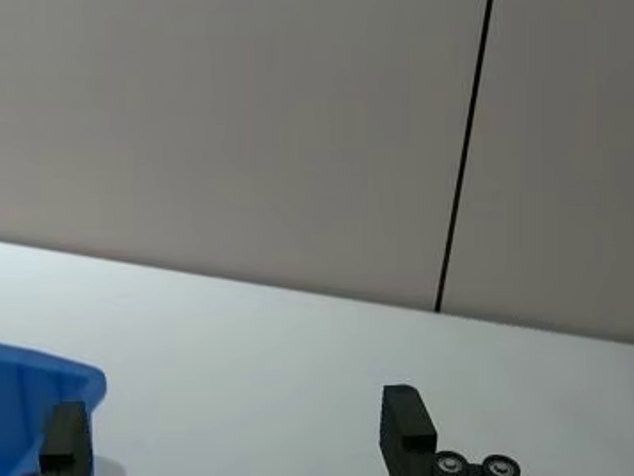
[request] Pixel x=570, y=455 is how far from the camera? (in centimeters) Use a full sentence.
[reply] The estimated depth of pixel x=570, y=455 from the camera is 44.8 cm.
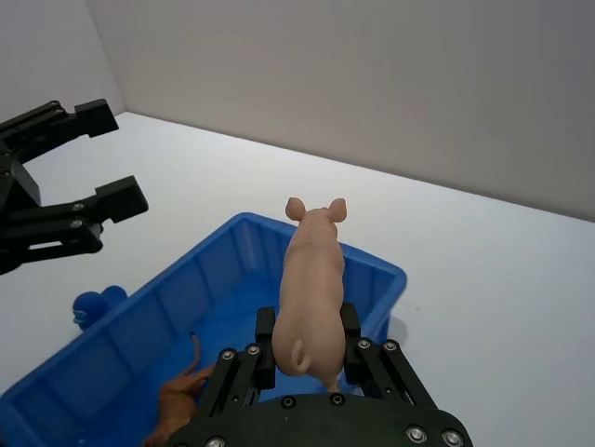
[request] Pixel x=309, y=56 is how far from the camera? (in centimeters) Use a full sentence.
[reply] The estimated depth of pixel x=309, y=56 from the camera is 51.0 cm.
